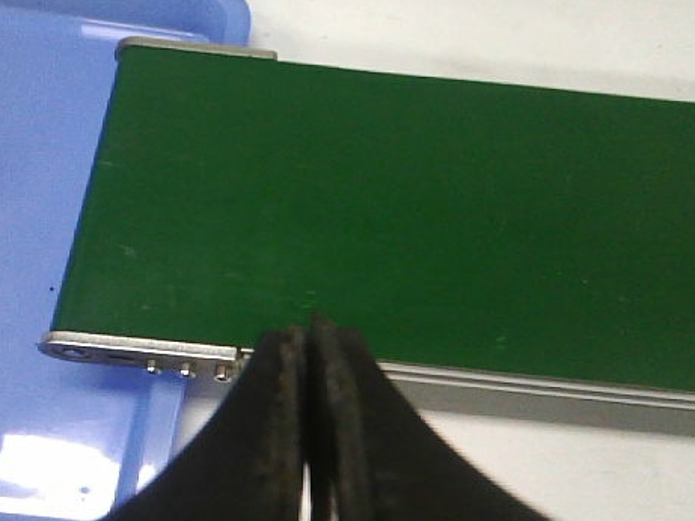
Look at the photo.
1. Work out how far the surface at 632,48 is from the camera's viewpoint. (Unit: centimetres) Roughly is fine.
About 46 cm from the camera.
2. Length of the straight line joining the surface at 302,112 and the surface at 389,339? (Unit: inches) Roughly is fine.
Somewhere around 4 in.
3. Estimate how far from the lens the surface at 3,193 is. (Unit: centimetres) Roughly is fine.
I'd estimate 38 cm.
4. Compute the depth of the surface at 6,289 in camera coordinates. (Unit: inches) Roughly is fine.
It's 14 in away.
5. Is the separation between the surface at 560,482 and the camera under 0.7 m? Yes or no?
yes
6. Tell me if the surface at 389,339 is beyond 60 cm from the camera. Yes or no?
no
